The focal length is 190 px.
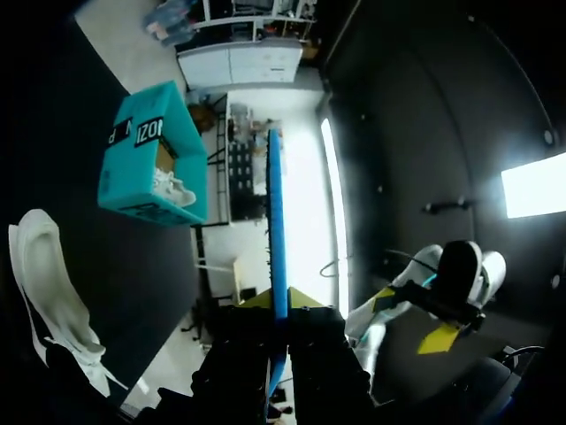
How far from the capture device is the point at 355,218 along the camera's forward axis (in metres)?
3.08

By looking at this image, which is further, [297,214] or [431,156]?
[297,214]

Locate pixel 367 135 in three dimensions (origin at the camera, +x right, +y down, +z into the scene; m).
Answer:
(1.590, -1.587, 3.080)

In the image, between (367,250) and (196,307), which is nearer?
(196,307)

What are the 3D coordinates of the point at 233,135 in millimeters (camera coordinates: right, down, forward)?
(-874, -1396, 2886)

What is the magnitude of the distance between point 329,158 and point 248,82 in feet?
6.52

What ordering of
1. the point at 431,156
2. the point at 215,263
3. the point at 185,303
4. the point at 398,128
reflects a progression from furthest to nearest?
the point at 215,263, the point at 398,128, the point at 431,156, the point at 185,303

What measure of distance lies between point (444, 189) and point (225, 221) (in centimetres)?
322.1

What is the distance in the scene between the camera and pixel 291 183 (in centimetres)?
326.3

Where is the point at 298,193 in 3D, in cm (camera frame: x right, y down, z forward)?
(24.8, -43.1, 327.4)

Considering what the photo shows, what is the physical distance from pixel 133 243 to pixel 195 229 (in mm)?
2813

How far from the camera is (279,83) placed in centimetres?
271.5

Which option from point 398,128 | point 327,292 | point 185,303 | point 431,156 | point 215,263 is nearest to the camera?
point 185,303

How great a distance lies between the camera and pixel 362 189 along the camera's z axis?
3094mm

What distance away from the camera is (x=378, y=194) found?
3.06 metres

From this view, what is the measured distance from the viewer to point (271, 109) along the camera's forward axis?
3.35m

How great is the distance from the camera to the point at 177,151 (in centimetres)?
60.2

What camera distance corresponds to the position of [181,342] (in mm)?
1621

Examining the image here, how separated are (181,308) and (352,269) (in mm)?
2957

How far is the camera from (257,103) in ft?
10.13

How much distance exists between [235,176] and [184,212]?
2437 mm

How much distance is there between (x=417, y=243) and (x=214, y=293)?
339.6 centimetres

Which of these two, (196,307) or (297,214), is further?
(297,214)
